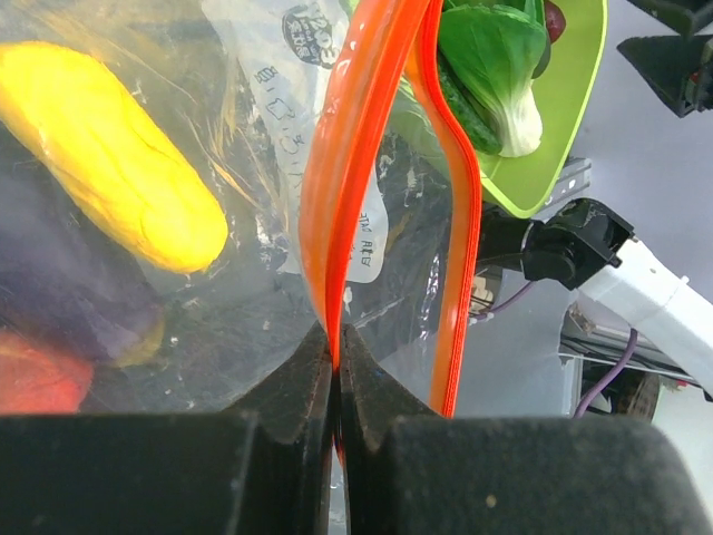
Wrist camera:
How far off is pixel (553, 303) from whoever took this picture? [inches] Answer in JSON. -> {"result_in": 30.7}
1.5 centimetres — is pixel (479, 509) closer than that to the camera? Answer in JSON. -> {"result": false}
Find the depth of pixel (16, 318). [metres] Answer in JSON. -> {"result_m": 0.236}
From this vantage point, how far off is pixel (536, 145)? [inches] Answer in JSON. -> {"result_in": 21.1}
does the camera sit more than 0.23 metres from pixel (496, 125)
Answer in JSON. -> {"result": true}
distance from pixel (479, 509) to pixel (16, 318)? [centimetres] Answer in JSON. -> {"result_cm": 27.4}
